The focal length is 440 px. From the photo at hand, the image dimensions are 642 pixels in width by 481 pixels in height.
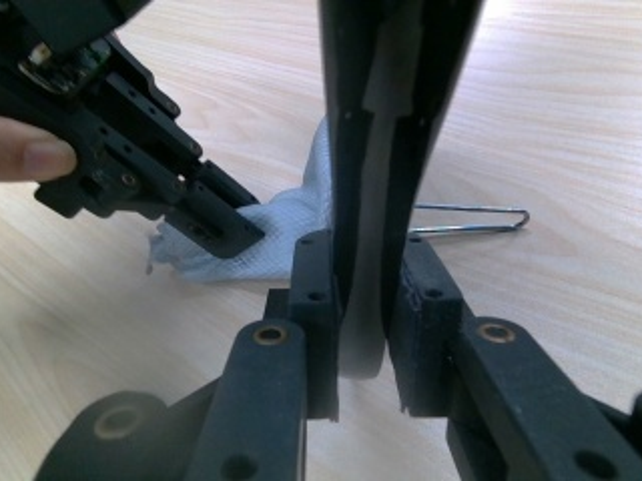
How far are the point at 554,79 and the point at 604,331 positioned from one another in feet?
0.537

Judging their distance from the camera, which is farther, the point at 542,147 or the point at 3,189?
the point at 3,189

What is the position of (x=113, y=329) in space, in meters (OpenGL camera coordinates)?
(-0.105, -0.045, -0.219)

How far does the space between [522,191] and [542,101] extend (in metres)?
0.072

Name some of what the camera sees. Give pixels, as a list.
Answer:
- thin wire (468,217)

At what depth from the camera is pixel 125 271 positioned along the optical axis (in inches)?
9.49

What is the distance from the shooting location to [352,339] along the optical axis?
0.097 m

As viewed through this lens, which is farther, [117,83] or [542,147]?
[542,147]

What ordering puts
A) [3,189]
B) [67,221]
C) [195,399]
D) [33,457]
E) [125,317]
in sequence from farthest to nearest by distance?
[3,189] > [67,221] > [125,317] > [33,457] > [195,399]

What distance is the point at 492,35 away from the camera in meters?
0.299

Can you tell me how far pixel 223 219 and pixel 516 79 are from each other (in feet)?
0.662

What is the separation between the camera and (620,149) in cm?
21.9

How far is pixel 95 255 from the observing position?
0.253 m

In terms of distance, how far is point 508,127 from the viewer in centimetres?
24.5

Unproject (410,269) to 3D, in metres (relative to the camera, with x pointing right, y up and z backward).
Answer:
(0.018, -0.006, -0.086)

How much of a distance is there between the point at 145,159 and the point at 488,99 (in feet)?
0.658

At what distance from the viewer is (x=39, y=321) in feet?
0.763

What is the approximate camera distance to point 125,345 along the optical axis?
8.35 inches
